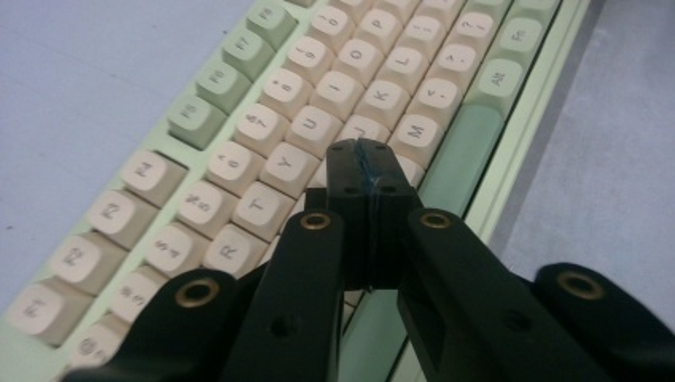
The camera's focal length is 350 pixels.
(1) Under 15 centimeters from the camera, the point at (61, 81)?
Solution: No.
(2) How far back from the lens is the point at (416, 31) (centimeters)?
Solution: 14.7 centimeters.
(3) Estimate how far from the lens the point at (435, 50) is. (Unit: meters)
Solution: 0.146 meters.
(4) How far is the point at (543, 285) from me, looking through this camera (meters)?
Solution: 0.063 meters.
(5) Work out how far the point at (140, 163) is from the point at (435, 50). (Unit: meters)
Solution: 0.127 meters.
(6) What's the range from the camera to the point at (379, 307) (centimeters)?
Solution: 10.9 centimeters.
